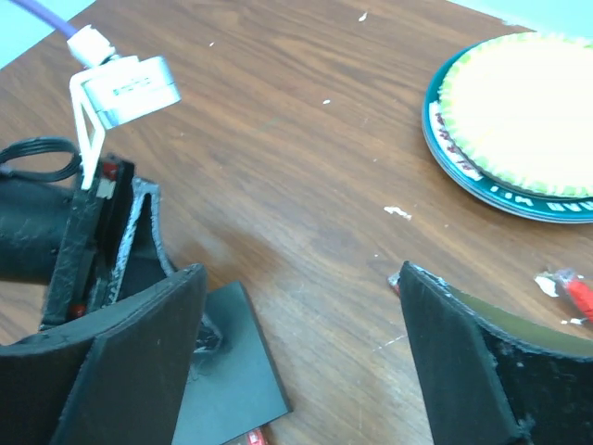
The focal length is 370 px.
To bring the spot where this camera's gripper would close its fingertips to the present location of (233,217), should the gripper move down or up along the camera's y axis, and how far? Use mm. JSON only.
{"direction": "up", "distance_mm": 28}

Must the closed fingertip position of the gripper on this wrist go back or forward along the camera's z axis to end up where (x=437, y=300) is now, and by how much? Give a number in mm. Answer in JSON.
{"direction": "back", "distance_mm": 43}

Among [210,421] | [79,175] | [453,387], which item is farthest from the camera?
[210,421]

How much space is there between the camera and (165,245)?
32.5cm

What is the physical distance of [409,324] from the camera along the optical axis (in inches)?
5.39

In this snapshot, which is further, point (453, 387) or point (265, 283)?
point (265, 283)

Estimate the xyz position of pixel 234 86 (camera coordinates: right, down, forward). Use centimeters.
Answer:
(-7.7, -15.7, 40.3)

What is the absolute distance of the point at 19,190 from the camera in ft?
0.59

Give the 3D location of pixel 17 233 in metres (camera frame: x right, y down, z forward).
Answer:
(-0.139, 0.002, 0.174)

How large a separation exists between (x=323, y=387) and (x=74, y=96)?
0.764ft

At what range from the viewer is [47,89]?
0.44m

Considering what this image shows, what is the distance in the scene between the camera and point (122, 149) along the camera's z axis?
1.246ft

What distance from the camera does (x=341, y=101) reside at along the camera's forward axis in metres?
0.38

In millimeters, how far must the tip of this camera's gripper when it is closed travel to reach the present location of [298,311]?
145

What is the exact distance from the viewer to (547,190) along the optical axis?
0.896ft

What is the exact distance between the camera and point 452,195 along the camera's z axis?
316 millimetres

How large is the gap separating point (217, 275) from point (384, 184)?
0.17 m

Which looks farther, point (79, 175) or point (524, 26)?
point (524, 26)

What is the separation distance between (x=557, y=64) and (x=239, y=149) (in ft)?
1.01

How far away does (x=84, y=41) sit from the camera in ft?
0.57

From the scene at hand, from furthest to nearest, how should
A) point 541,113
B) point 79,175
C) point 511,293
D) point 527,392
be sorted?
1. point 541,113
2. point 511,293
3. point 79,175
4. point 527,392

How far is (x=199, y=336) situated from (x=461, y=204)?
235 mm

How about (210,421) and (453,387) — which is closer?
(453,387)

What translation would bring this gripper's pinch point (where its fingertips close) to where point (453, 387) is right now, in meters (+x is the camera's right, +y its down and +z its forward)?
(0.041, 0.024, -0.054)

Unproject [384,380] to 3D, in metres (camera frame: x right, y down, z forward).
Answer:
(0.058, 0.108, 0.258)

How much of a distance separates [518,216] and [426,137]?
0.10m

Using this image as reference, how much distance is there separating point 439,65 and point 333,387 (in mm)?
335
